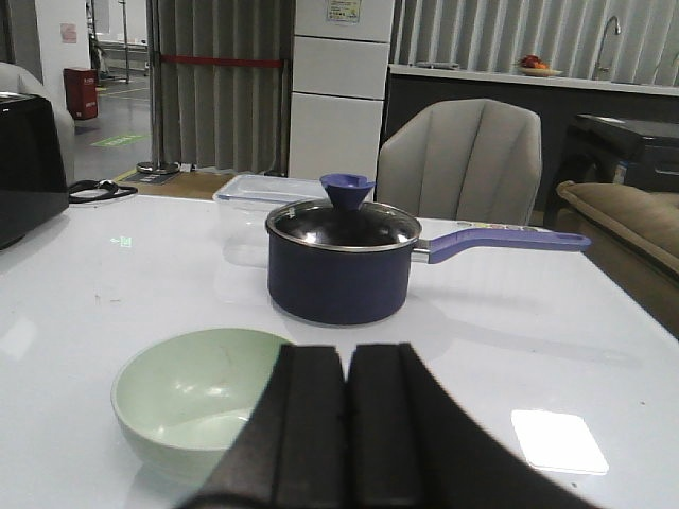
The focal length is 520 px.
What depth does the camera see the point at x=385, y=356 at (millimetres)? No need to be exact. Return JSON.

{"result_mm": 108}

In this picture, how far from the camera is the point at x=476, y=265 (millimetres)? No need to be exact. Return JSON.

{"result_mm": 742}

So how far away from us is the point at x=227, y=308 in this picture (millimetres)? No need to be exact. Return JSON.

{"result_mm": 565}

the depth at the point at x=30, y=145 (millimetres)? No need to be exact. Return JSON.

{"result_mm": 670}

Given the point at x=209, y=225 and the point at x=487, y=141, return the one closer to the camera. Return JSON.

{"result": "point at x=209, y=225"}

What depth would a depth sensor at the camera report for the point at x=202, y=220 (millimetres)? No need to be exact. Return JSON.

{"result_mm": 828}

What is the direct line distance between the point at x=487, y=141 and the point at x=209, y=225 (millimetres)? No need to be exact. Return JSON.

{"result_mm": 1044}

